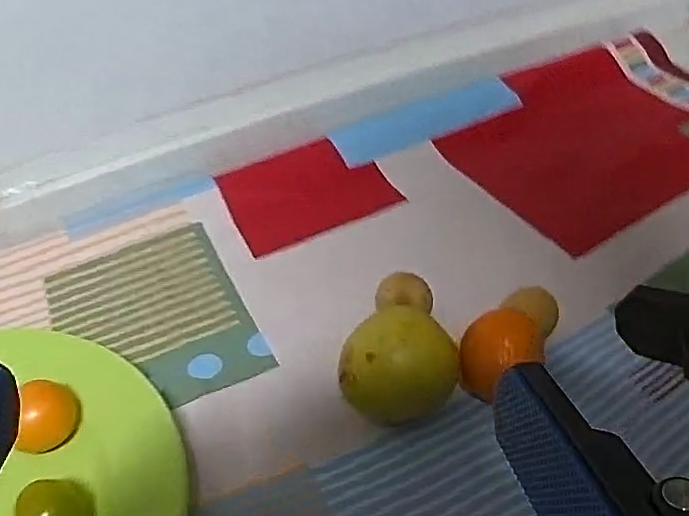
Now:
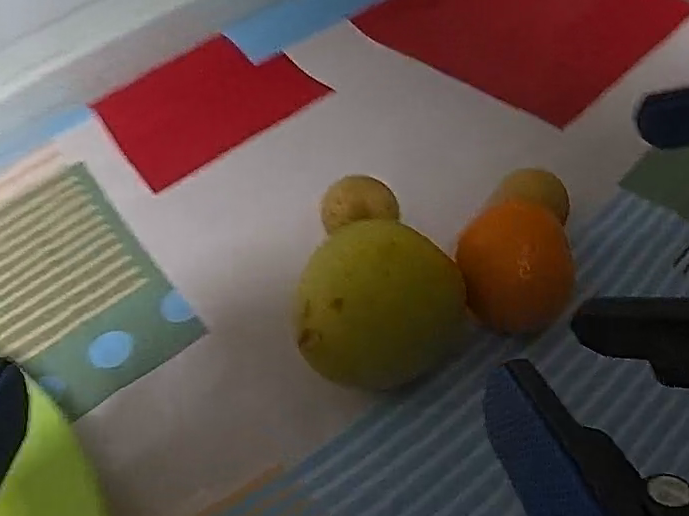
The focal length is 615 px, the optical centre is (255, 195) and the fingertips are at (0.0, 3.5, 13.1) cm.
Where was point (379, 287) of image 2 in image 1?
[400, 350]
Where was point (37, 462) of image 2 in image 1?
[140, 432]
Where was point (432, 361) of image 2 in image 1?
[430, 410]
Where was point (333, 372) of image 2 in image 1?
[358, 404]
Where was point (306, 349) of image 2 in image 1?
[343, 385]
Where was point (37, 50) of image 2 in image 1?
[179, 125]
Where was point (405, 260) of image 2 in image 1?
[420, 336]
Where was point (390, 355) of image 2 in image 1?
[400, 400]
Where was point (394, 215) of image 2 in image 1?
[427, 308]
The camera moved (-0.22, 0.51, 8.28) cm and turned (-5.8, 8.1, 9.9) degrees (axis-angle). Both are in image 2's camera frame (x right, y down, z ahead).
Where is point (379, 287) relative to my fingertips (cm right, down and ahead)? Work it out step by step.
In image 1: (400, 350)
Lens distortion: too large to triangulate
Estimated depth ≈ 15.8 cm
Right of the camera = (x - centre x) * depth / focal length = (379 - 255) * 15.8 / 615 = 3.2 cm
Down from the camera = (y - centre y) * depth / focal length = (287 - 195) * 15.8 / 615 = 2.4 cm
Offset = (right, down, depth) - fingertips = (3.2, 2.4, 15.8) - (0.0, 3.5, 13.1) = (3.2, -1.1, 2.7) cm
Between the fingers? no
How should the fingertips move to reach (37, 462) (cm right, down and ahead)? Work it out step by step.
In image 1: (140, 432)
Lens distortion: too large to triangulate
Estimated depth ≈ 16.7 cm
Right of the camera ≈ -6.7 cm
Down from the camera ≈ 8.2 cm
Offset = (right, down, depth) - fingertips = (-6.7, 8.2, 16.7) - (0.0, 3.5, 13.1) = (-6.7, 4.7, 3.6) cm
Between the fingers? no
